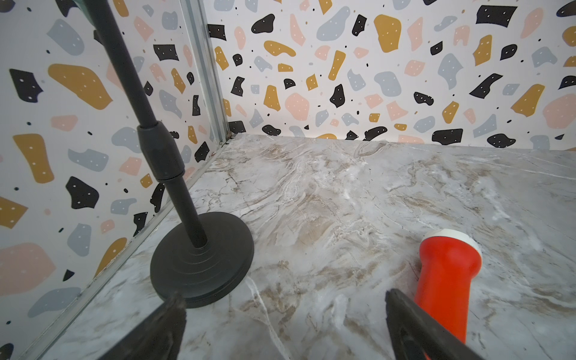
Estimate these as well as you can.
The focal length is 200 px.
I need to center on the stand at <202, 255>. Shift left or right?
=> I'm going with left.
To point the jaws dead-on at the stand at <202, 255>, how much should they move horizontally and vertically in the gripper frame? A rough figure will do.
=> Move 4 in to the left and 3 in down.
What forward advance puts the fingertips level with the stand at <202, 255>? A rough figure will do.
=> 4 in more.
